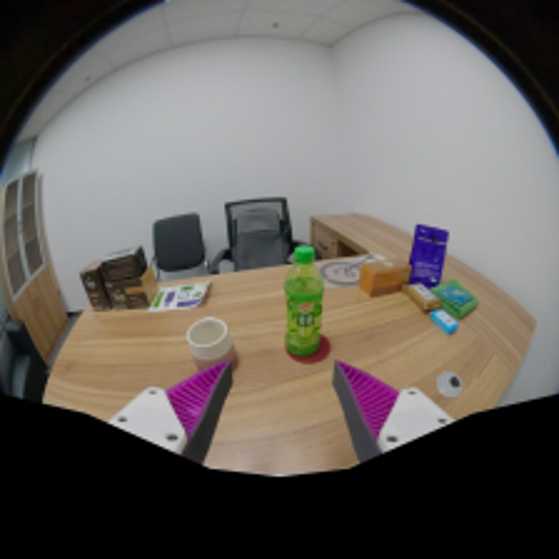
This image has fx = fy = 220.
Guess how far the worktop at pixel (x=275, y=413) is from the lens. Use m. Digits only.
0.289

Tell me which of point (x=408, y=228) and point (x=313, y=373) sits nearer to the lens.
point (x=313, y=373)

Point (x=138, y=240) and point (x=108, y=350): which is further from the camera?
point (x=138, y=240)

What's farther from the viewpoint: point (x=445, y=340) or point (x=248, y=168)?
point (x=248, y=168)

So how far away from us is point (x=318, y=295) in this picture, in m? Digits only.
0.330

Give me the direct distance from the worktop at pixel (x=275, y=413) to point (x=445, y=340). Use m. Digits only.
0.394

